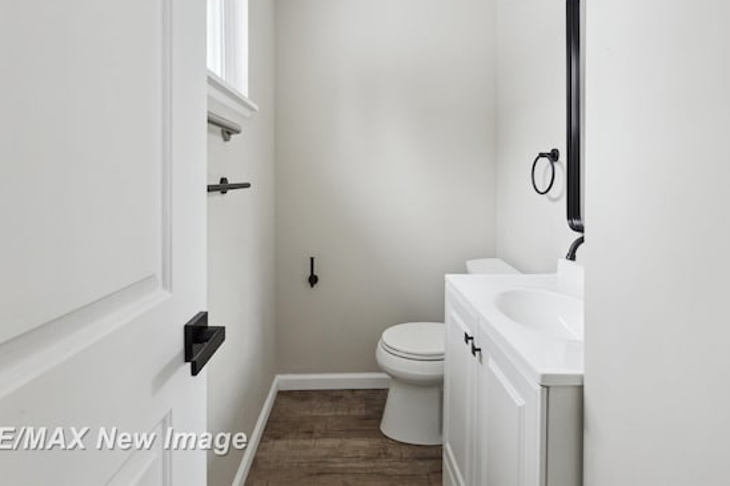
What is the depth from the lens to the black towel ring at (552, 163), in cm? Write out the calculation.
Edges: (553, 148), (543, 196)
Physical size parallel to the image plane ~ 21.1 cm
Size in pixels = sqrt((553 - 543)**2 + (196 - 148)**2) = 49 px
Focal length ~ 440 px
Depth = focal length * physical size / size in pixels = 440 * 21.1 / 49 = 189.5 cm
